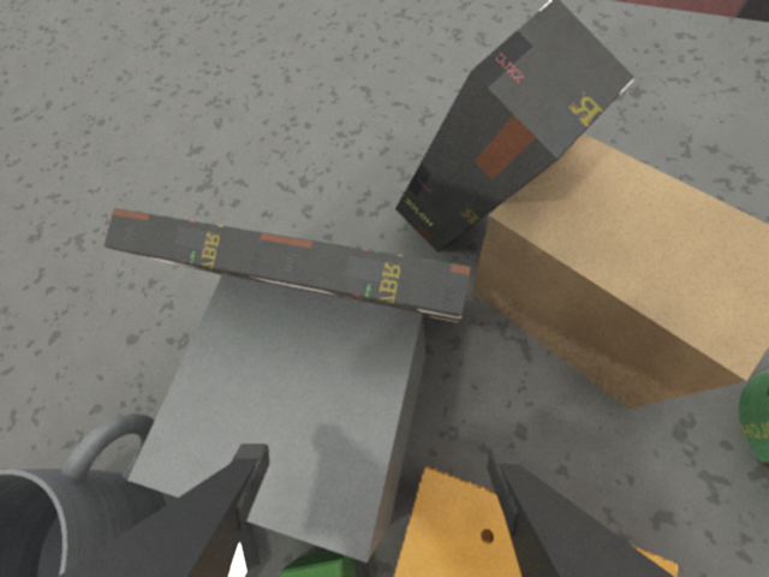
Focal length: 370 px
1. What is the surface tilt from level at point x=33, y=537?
83°
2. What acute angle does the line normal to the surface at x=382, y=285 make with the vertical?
18°
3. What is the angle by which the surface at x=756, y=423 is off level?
86°
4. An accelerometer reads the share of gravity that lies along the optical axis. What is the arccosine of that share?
25°
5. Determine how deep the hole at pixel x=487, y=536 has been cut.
0.7 cm
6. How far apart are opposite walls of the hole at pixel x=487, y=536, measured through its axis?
0.6 cm
